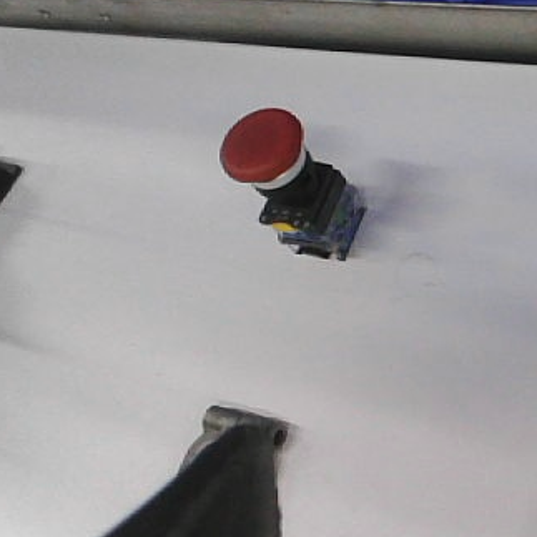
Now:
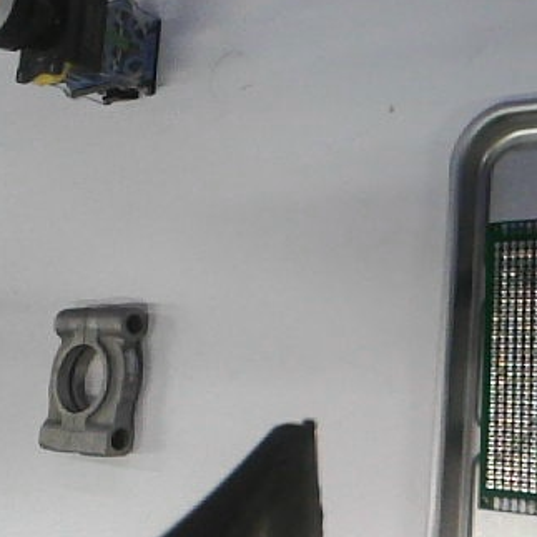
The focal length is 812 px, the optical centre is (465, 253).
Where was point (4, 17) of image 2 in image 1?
[287, 180]
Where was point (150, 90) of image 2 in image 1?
[341, 257]
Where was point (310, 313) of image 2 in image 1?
[439, 477]
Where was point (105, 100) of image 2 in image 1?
[299, 251]
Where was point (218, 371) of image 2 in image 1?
[341, 500]
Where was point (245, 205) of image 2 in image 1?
[402, 373]
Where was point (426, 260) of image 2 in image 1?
out of view
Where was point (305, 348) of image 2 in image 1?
[427, 504]
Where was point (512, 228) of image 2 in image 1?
out of view
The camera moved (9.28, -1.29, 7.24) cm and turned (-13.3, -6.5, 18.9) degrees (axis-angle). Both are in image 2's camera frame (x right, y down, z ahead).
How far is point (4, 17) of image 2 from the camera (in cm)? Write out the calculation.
Match in image 1: (287, 180)
Lens distortion: too large to triangulate
Depth ≈ 26.6 cm
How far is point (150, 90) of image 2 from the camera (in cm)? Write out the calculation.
Match in image 1: (341, 257)
Lens distortion: small
Corrected for the turn = (341, 257) rotated by (13.3, 6.5, -18.9) degrees = (408, 95)
Disparity in x = 408 − 150 = 258 px
Pixels from centre = 408 − 465 = -57 px
Depth = (focal length × move right − pixels from centre × move ahead) / disparity = (812 × 9.28 − (-57) × 7.24) / 258 = (7535.36 − (-412.68)) / 258 = 7948.04 / 258 = 30.8 cm
